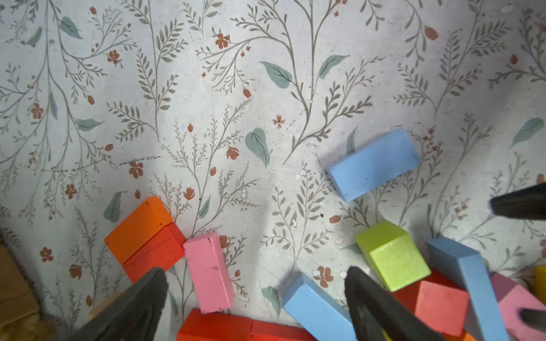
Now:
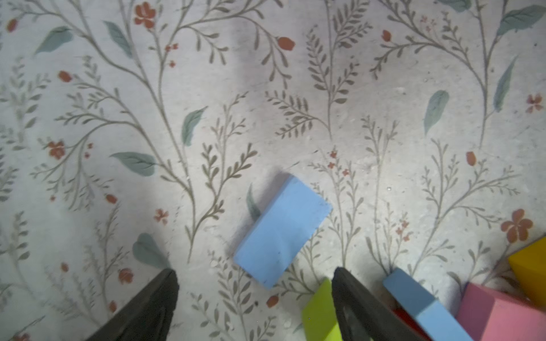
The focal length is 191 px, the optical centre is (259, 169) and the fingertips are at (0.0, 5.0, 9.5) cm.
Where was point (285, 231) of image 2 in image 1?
[377, 165]
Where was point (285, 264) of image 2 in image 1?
[365, 190]
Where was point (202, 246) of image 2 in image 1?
[299, 156]
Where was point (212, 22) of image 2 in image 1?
out of view
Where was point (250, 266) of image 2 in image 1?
[340, 178]
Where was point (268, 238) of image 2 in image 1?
[360, 166]
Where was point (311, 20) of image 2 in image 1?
[459, 24]
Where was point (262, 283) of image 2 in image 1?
[342, 196]
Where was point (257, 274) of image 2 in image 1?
[343, 186]
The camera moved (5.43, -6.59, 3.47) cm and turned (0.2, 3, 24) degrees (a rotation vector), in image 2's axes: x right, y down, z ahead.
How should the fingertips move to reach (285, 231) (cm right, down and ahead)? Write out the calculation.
In image 1: (377, 165)
Lens distortion: small
Corrected for the turn = (377, 165) rotated by (-0.2, -3, -24) degrees = (353, 122)
Parallax in y = 122 − 231 = -109 px
Pixels from centre = 122 − 169 = -47 px
Depth = (focal length × move down − pixels from centre × move ahead) ÷ parallax = (191 × (-6.59) − (-47) × 3.47) ÷ (-109) = (-1258.69 − (-163.09)) ÷ (-109) = -1095.6 ÷ (-109) = 10.1 cm
Right of the camera ≈ 1.3 cm
Down from the camera ≈ 3.1 cm
From the fingertips = (right, down, depth) − fingertips = (1.3, 3.1, 10.1) − (0.0, 5.0, 9.5) = (1.3, -1.9, 0.6) cm
Between the fingers? maybe
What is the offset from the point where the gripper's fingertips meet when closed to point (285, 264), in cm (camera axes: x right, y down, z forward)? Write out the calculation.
In image 1: (365, 190)
Lens distortion: small
Corrected for the turn = (365, 190) rotated by (-0.2, -3, -24) degrees = (352, 148)
Parallax in y = 148 − 264 = -116 px
Pixels from centre = 148 − 169 = -21 px
Depth = (focal length × move down − pixels from centre × move ahead) ÷ parallax = (191 × (-6.59) − (-21) × 3.47) ÷ (-116) = (-1258.69 − (-72.87)) ÷ (-116) = -1185.82 ÷ (-116) = 10.2 cm
Right of the camera ≈ 1.4 cm
Down from the camera ≈ 4.8 cm
From the fingertips = (right, down, depth) − fingertips = (1.4, 4.8, 10.2) − (0.0, 5.0, 9.5) = (1.4, -0.2, 0.7) cm
Between the fingers? maybe
